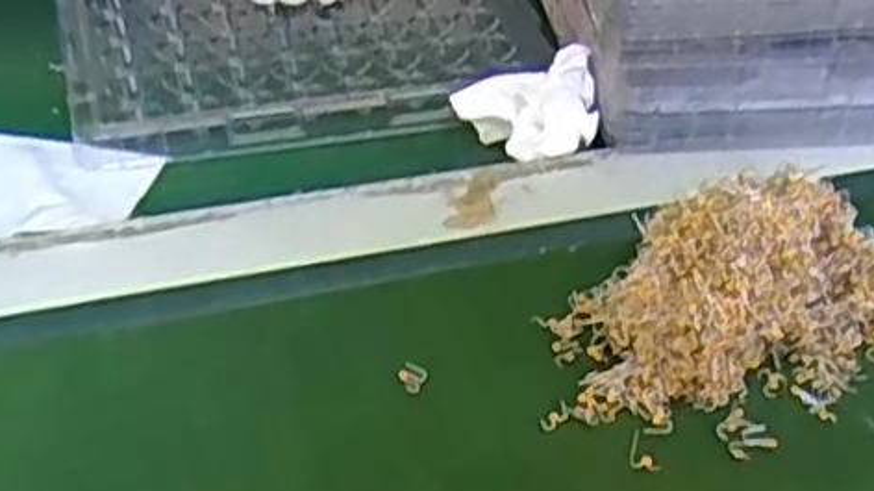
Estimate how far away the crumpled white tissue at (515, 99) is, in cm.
54.5
